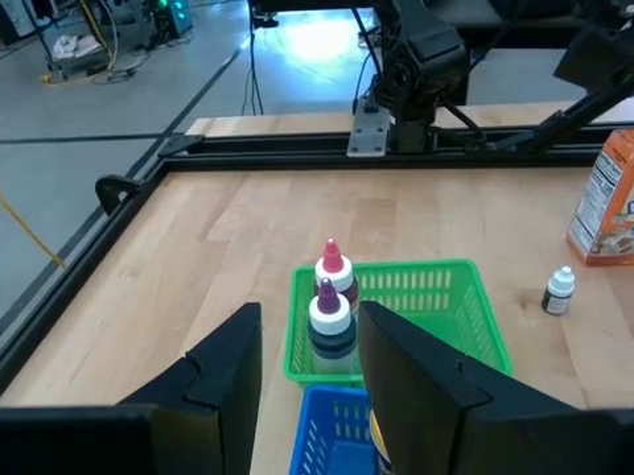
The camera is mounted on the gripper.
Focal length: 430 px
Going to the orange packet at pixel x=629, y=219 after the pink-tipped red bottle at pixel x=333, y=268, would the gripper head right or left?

Right.

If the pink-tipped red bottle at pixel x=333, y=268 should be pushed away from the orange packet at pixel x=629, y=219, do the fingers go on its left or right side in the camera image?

Right.

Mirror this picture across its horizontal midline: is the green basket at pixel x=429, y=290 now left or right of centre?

Right.

